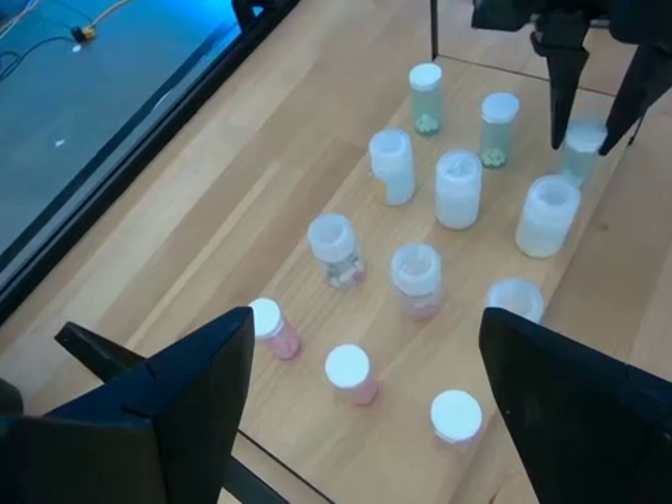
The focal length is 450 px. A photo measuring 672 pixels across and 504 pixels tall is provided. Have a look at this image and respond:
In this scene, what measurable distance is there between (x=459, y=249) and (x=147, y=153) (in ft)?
1.276

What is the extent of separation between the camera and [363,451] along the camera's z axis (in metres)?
0.300

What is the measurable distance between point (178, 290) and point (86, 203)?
0.173 m

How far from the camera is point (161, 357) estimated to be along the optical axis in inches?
3.05

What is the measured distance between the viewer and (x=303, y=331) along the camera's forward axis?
35.2 centimetres

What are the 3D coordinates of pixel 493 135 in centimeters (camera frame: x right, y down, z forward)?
(12.4, -9.2, 36.0)

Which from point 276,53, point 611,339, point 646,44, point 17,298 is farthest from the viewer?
point 276,53

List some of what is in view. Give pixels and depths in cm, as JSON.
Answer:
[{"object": "pink bottles", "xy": [350, 370], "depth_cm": 26.6}]

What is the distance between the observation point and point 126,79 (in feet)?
7.078

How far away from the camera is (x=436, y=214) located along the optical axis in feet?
1.218

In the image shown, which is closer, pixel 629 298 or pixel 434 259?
pixel 434 259

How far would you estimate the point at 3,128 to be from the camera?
2.166 metres

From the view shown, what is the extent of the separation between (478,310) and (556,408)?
0.873 ft

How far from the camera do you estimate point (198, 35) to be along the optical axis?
2231mm

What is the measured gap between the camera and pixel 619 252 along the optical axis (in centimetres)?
38.0

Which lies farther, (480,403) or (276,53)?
(276,53)

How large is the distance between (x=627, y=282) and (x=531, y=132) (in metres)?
0.149

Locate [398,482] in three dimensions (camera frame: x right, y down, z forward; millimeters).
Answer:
(39, 146, 286)
